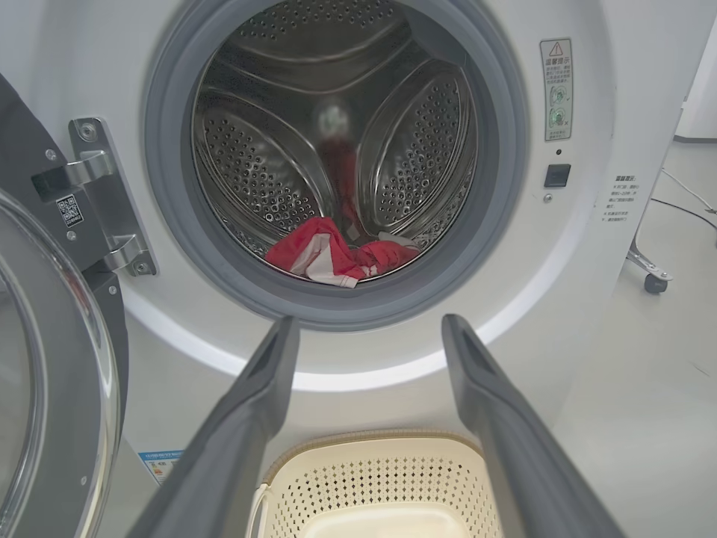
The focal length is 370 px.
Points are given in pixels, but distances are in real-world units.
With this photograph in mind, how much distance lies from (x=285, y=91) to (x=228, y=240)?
31.8 centimetres

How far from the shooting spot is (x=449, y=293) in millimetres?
364

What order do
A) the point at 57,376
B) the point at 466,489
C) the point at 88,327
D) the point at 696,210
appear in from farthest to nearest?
the point at 696,210 > the point at 466,489 > the point at 57,376 > the point at 88,327

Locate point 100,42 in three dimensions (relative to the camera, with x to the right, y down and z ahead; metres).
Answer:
(-0.172, -0.151, 0.234)

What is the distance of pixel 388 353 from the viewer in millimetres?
399

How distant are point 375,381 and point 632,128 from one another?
33.3cm

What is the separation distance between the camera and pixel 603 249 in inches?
13.17

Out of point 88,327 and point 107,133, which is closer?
point 88,327

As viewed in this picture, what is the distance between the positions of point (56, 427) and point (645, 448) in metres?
0.739

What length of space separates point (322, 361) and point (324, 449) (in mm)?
114

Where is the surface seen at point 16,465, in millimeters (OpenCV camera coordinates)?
(-191, 110, 197)

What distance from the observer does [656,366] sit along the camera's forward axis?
703 mm

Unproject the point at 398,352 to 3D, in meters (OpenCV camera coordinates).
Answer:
(0.043, 0.092, 0.398)

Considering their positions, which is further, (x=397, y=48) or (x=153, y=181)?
(x=397, y=48)

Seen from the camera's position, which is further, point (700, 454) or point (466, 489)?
point (700, 454)

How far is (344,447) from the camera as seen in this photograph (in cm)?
43.1

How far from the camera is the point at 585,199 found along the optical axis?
314 mm

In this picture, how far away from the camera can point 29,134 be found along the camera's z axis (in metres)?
0.207

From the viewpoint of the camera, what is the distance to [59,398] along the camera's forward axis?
0.217m

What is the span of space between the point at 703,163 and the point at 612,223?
2339 millimetres

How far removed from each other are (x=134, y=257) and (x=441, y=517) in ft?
1.525

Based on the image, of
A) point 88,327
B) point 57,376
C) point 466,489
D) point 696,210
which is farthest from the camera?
point 696,210

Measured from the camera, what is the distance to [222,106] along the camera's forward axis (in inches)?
21.61
